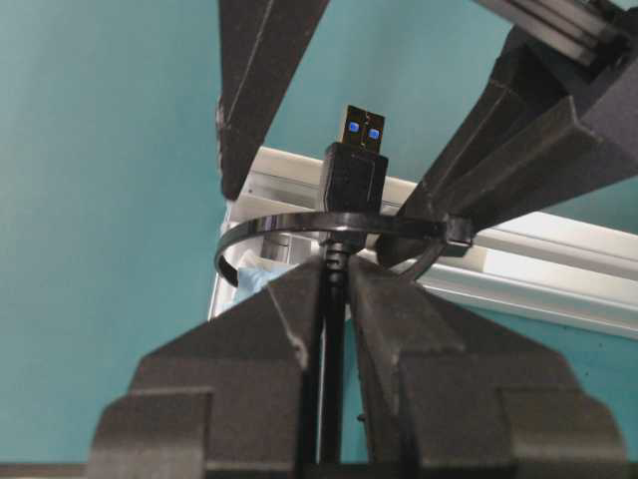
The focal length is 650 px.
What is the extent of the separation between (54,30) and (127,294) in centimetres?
9.8

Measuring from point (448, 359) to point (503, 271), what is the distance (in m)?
0.123

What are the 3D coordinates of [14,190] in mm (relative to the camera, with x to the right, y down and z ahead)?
(-94, -18, 203)

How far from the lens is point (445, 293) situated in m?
0.215

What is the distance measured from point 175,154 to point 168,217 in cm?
2.3

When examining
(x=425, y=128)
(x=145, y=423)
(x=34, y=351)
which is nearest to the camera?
(x=145, y=423)

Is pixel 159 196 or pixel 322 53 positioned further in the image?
pixel 322 53

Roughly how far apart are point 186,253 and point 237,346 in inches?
4.88

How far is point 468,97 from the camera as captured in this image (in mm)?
258

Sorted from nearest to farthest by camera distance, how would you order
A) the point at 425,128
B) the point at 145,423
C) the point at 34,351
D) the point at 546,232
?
the point at 145,423, the point at 34,351, the point at 546,232, the point at 425,128

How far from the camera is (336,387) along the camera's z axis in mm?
135

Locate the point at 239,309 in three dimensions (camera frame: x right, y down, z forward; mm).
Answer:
(-13, 10, 109)

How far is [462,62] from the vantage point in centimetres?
26.3

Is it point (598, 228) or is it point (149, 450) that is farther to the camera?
point (598, 228)

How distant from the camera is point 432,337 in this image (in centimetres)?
9.4

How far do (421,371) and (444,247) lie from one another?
44 millimetres

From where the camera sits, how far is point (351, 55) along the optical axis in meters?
0.251

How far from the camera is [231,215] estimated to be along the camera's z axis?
7.39 inches

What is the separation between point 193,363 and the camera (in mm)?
84

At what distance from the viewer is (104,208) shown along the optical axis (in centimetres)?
20.8

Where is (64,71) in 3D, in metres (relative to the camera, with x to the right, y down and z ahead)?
(-0.085, -0.060, 0.220)

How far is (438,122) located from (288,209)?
9.0 centimetres
